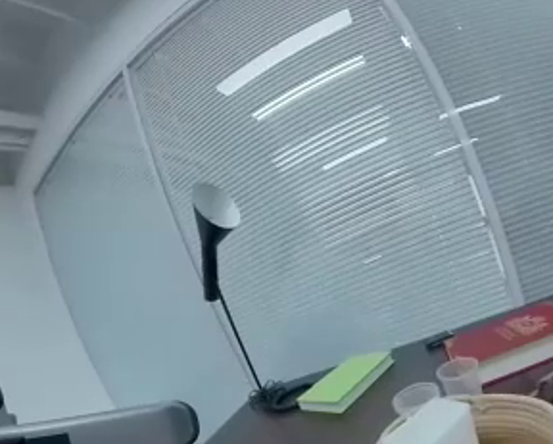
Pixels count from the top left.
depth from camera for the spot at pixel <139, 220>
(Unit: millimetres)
1351 mm

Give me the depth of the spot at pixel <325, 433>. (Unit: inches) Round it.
18 in

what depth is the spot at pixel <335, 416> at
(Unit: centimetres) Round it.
50 cm

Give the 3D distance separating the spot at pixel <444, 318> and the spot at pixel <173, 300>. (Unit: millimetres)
1092 mm

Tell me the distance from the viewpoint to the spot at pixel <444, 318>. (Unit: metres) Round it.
0.78 m

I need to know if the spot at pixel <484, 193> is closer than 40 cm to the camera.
No

